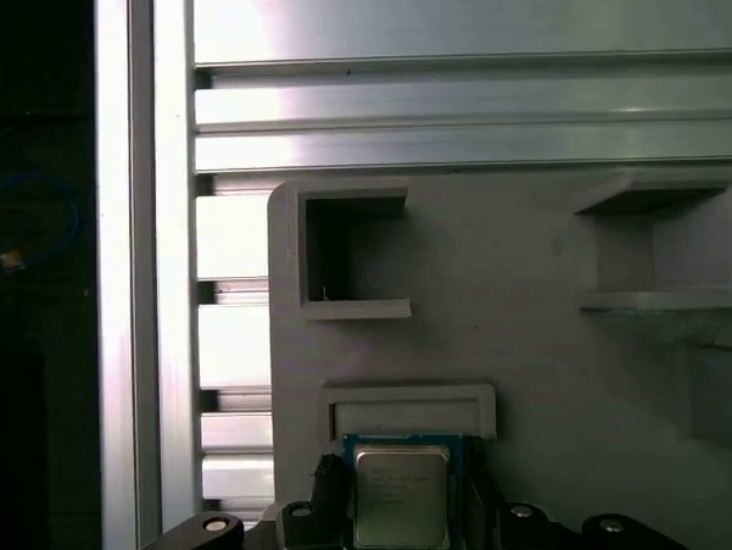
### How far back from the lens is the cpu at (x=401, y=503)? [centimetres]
Depth: 14.7 centimetres.

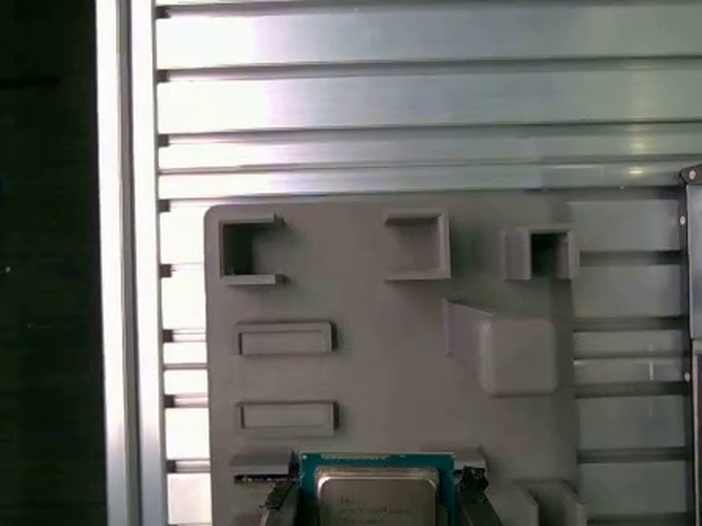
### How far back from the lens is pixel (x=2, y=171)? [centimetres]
Depth: 123.0 centimetres.

